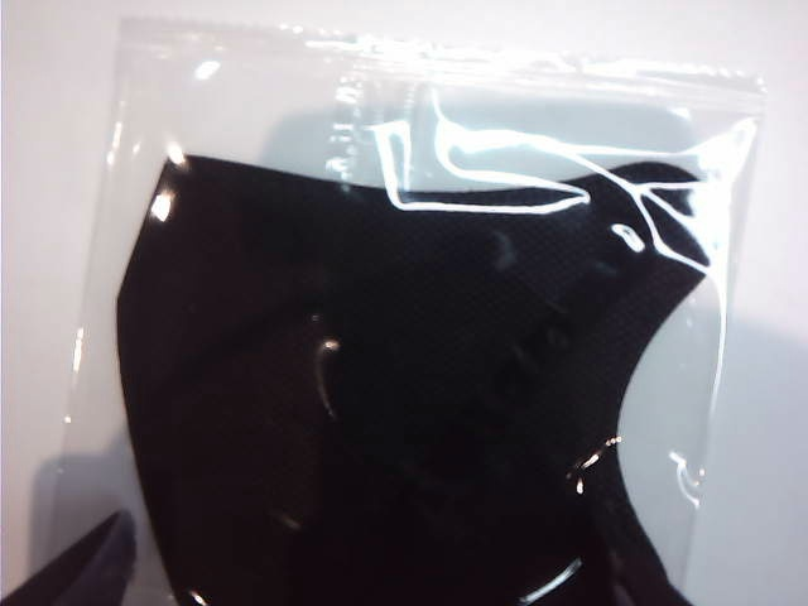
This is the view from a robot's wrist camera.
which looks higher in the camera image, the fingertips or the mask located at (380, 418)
the mask located at (380, 418)
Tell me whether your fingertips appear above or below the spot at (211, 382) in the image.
below
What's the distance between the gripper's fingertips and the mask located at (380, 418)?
2 centimeters
